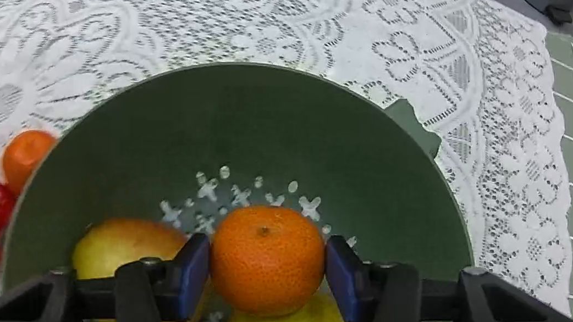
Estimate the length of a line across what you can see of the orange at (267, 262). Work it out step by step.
True size: about 4.0 cm
Edges: (264, 316), (271, 207)
Size in pixels = sqrt((271 - 264)^2 + (316 - 207)^2) = 109 px
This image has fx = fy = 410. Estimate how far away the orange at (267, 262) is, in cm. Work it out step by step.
Depth = focal length * true size / size in pixels = 410 * 4.0 / 109 = 15.0 cm
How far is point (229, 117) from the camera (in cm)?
21.2
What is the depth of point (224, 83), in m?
0.198
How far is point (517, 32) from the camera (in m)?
0.357
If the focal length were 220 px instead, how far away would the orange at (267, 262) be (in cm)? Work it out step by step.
Depth = focal length * true size / size in pixels = 220 * 4.0 / 109 = 8.1 cm
